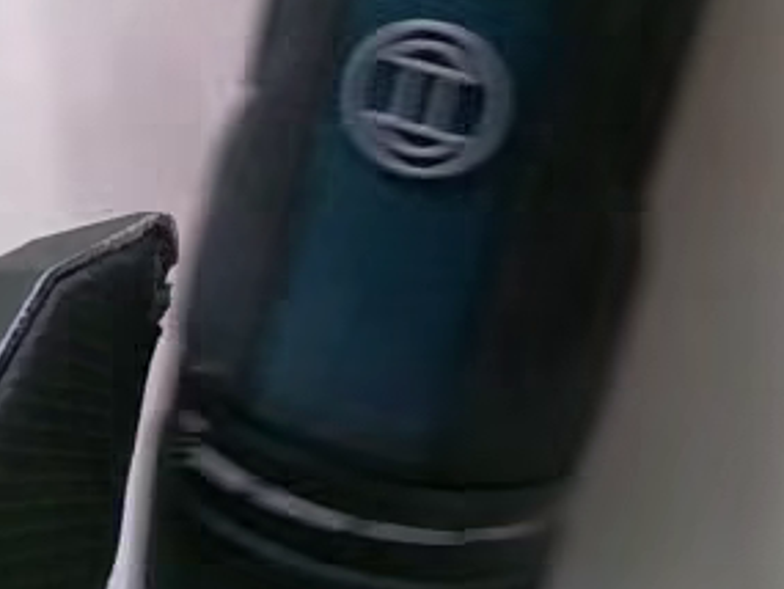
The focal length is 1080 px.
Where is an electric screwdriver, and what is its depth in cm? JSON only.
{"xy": [469, 59], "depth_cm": 7.6}
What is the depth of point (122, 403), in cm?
9.1
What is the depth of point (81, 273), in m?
0.082
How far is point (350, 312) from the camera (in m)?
0.081
